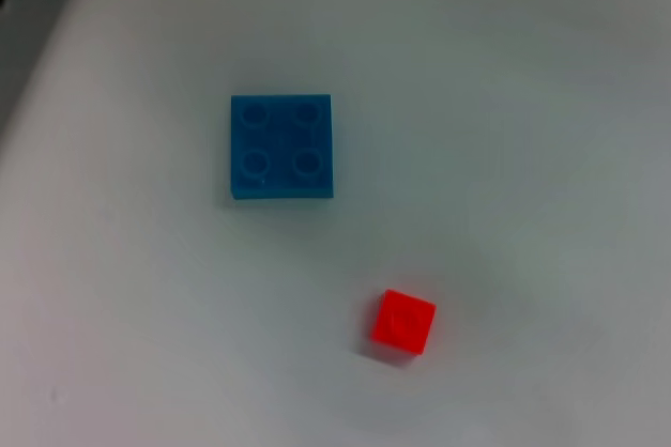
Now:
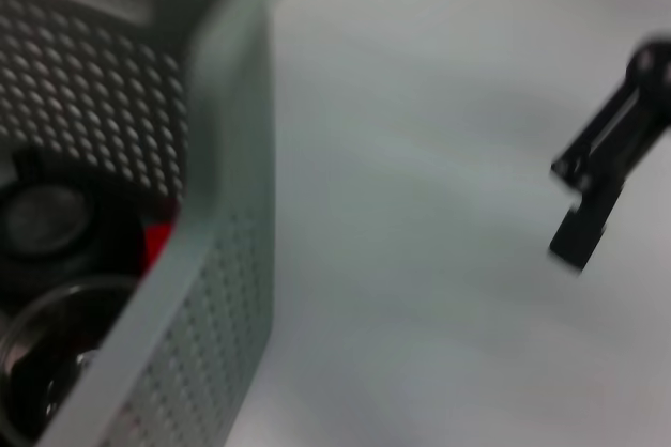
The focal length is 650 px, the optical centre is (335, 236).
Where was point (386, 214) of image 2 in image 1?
out of view
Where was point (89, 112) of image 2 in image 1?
out of view
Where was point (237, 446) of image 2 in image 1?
[71, 68]
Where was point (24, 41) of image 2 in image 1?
out of view
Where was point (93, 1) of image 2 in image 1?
out of view
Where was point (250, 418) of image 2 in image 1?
[89, 34]
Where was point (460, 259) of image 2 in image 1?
out of view
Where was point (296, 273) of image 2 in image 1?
out of view
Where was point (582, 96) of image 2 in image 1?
out of view
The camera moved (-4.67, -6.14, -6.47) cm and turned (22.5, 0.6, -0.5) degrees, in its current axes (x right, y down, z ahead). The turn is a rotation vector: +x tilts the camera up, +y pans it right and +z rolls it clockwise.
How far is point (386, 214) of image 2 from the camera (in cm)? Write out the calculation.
Same point in image 1: out of view, so can't triangulate
Depth by eye: about 35.9 cm
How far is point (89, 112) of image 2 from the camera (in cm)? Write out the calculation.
Same point in image 1: out of view, so can't triangulate
Depth by eye: about 29.3 cm
